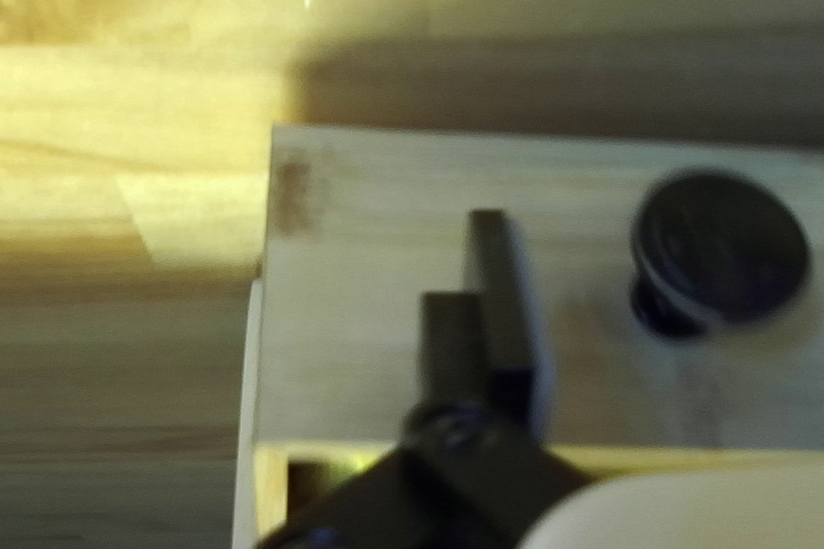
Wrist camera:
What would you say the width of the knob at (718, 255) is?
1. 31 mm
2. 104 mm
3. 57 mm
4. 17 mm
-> 1. 31 mm
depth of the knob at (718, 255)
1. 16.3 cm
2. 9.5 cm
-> 1. 16.3 cm
